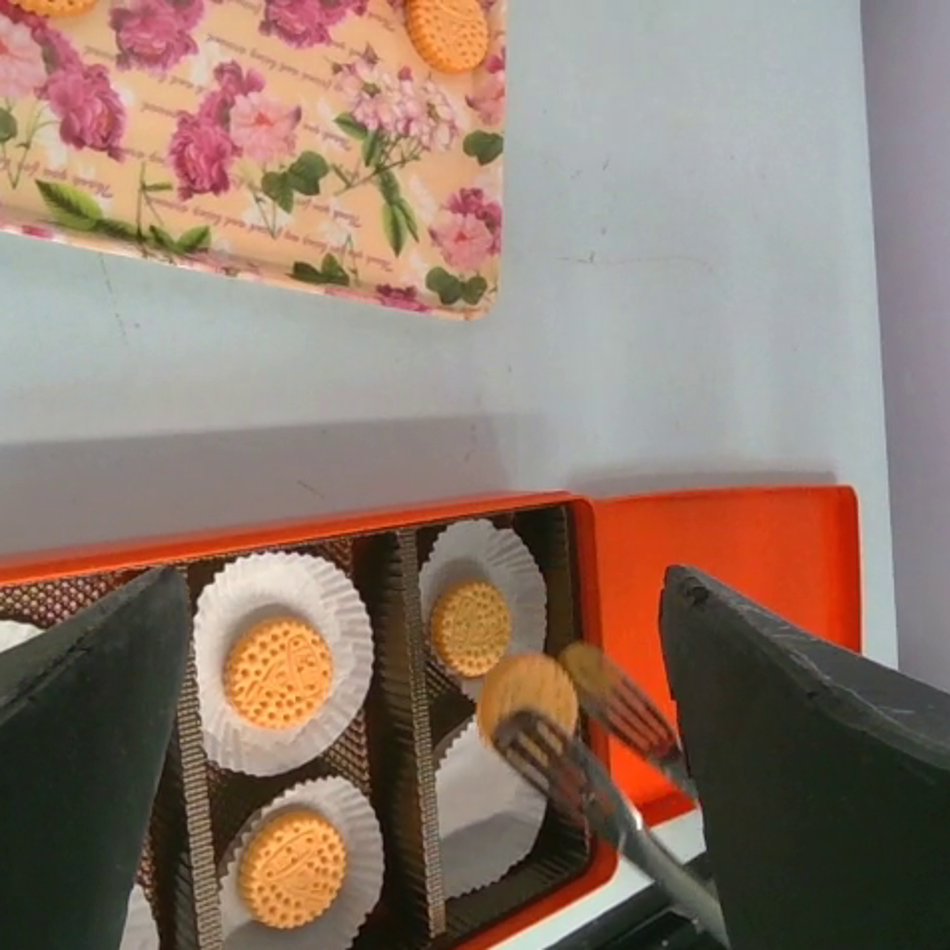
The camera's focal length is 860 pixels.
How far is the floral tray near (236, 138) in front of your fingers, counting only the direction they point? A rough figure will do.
Around 27 centimeters
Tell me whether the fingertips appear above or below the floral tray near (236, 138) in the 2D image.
Below
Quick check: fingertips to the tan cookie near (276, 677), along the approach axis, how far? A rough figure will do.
Around 9 centimeters
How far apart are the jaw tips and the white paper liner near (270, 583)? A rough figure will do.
Around 23 centimeters
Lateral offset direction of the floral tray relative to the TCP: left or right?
Left
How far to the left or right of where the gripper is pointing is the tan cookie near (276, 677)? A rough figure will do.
6 centimeters to the left
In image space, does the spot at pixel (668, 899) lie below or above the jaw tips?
Below
